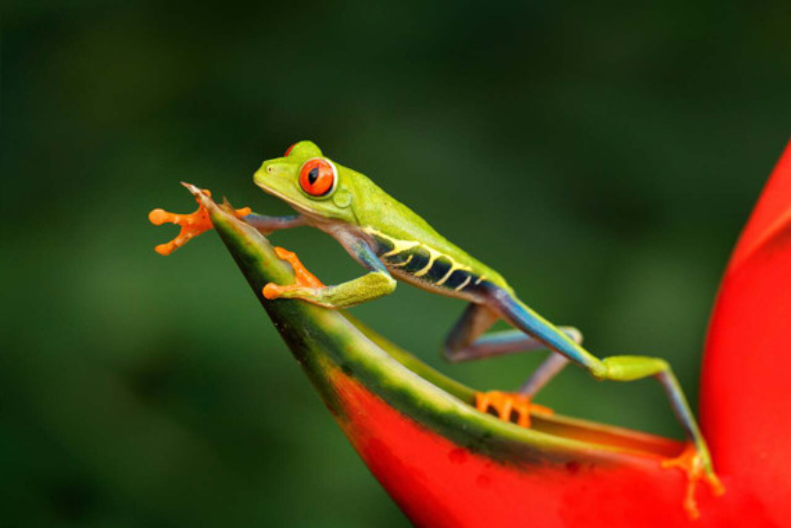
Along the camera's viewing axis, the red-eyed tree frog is 32.6 centimetres out.
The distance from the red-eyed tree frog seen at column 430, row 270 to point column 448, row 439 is 4.6 centimetres.
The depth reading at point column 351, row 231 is 32.7 centimetres.
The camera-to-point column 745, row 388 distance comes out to 30.6 centimetres.
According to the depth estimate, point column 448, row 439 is 29.1 centimetres from the camera.
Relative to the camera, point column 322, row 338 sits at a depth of 28.2 centimetres.
